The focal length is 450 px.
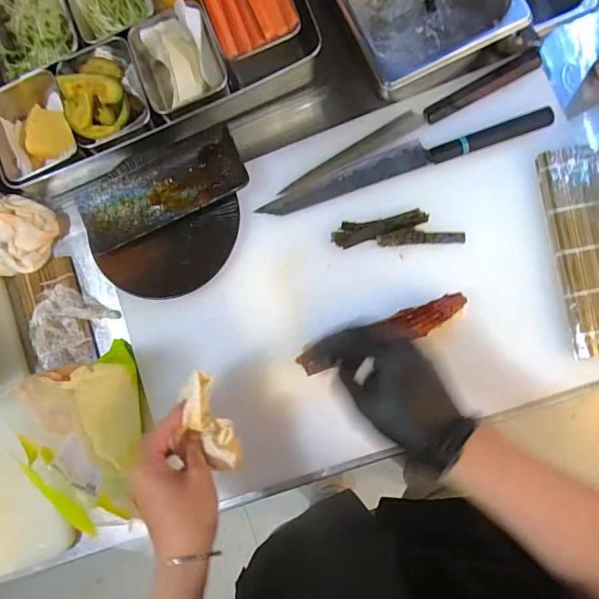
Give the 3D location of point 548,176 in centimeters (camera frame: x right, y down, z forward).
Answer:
(28.4, -13.9, 53.5)

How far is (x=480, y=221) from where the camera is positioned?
546 mm

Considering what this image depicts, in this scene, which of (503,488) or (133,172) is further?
(133,172)

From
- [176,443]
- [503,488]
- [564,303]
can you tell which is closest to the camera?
[503,488]

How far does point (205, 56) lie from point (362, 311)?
15.28 inches

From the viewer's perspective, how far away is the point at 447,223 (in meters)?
0.55

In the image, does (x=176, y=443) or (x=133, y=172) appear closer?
(x=176, y=443)

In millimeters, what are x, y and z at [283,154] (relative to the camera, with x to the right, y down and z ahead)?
(-22, -186, 583)

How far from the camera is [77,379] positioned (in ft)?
1.53

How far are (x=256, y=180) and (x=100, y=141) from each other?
207 millimetres

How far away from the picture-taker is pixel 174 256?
1.838ft

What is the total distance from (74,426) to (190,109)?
0.42m

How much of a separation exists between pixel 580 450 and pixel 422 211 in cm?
114.6

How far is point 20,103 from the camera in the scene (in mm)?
630

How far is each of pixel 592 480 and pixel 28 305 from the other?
58.48 inches

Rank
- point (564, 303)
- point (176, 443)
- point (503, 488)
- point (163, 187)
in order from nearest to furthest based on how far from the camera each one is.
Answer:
point (503, 488) < point (176, 443) < point (564, 303) < point (163, 187)

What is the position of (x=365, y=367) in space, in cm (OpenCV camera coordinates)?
(5.5, 5.7, 37.3)

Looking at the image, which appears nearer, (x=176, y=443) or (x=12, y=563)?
(x=176, y=443)

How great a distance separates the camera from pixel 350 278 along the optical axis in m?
0.56

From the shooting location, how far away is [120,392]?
20.76 inches

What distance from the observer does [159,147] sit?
0.59 m

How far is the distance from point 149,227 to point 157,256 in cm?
4.0

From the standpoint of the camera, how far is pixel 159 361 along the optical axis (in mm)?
547
